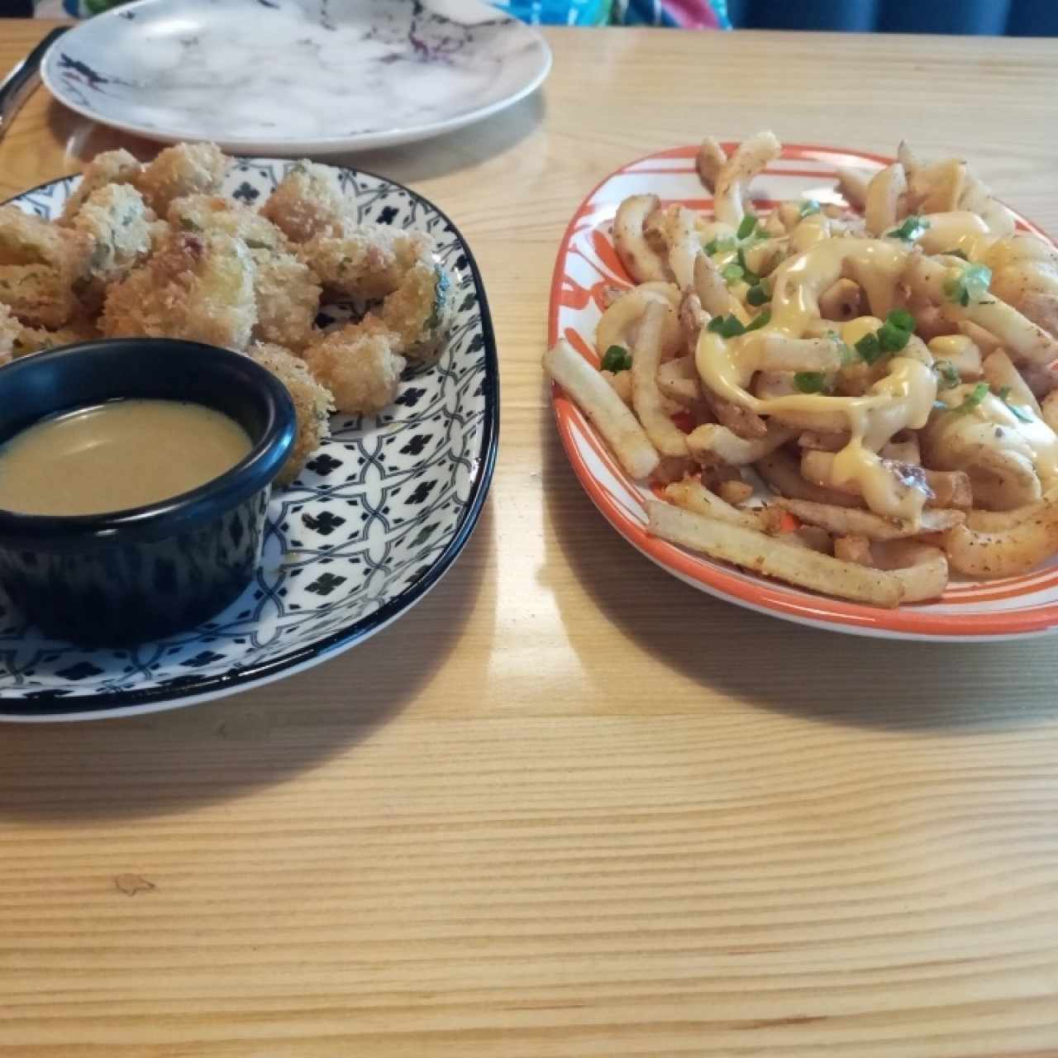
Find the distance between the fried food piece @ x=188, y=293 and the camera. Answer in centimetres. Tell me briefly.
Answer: 50.3 centimeters or so.
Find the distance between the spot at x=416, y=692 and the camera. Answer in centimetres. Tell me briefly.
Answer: 45.6 centimeters or so.
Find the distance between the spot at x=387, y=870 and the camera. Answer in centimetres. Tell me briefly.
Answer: 41.1 centimeters or so.
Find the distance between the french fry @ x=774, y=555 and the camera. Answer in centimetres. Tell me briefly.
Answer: 45.8 centimeters or so.
